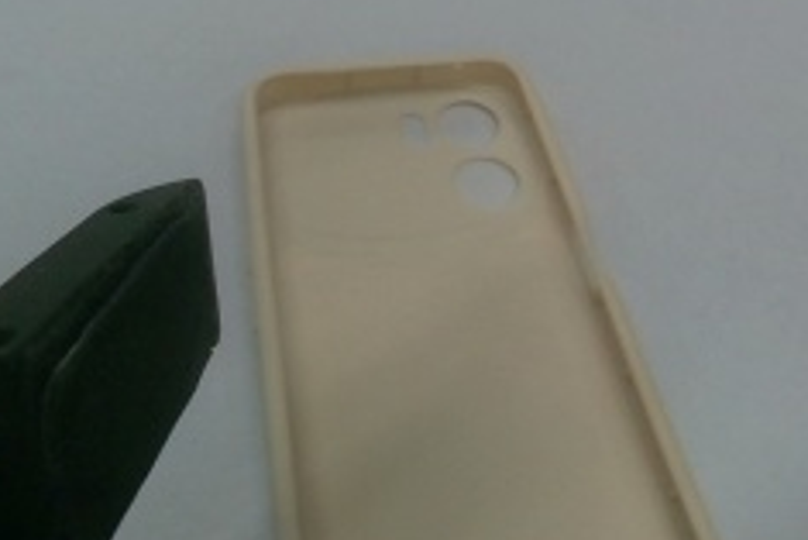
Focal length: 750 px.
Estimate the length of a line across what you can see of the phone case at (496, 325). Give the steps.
Real span ~ 8.5 cm
Edges: (263, 342), (623, 316)
Span in pixels = sqrt((623 - 263)**2 + (342 - 316)**2) = 361 px
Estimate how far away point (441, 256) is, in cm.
18.9
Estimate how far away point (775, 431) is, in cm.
17.0
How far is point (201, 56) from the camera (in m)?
0.22
